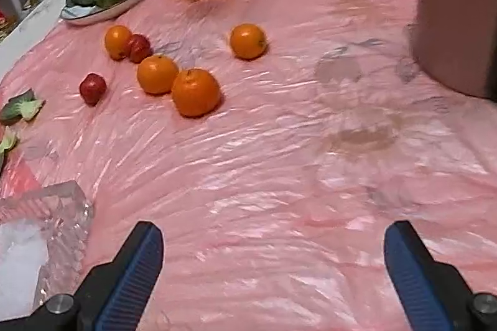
Q: What horizontal direction, left or right, takes the red round fruit @ (92, 88) to the orange @ (196, 93) in this picture?
[a] left
[b] right
A: b
Q: Would the orange @ (196, 93) be too wide to fit between fingers spread 1 inch apart?
[a] Yes
[b] No
A: a
